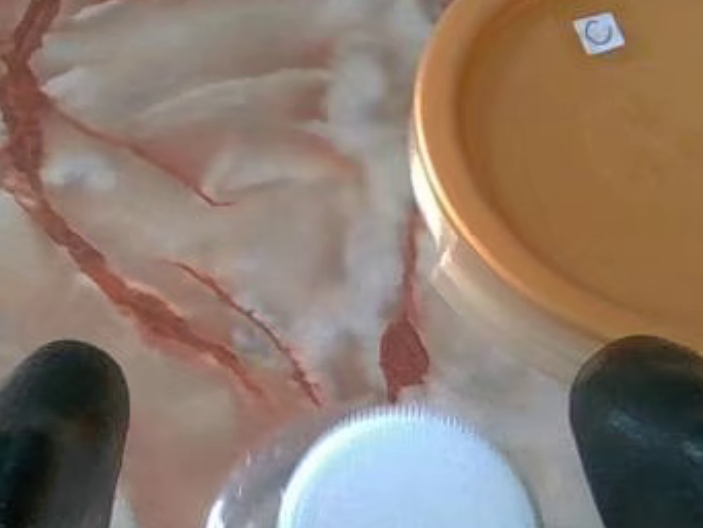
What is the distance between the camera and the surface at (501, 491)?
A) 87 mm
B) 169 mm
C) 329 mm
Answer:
A)
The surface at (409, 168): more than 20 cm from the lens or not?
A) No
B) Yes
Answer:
B)
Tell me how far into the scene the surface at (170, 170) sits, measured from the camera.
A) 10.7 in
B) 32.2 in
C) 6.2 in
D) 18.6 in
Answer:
A)
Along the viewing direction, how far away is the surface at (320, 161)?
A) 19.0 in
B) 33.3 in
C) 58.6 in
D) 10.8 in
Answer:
D)
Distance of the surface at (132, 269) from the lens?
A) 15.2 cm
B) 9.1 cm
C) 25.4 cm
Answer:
C)
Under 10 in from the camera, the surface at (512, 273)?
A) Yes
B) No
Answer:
A)
